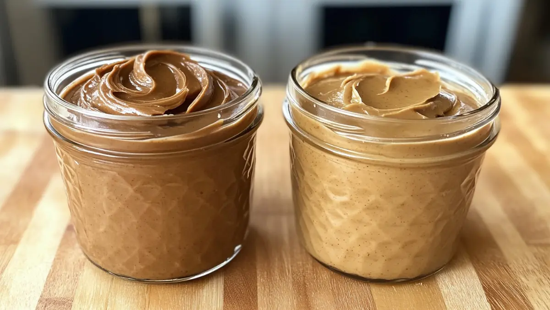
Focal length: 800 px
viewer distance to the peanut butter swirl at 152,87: 0.254 m
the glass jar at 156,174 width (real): 0.074 m
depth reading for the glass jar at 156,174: 0.244 m
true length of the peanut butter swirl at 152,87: 0.059 m
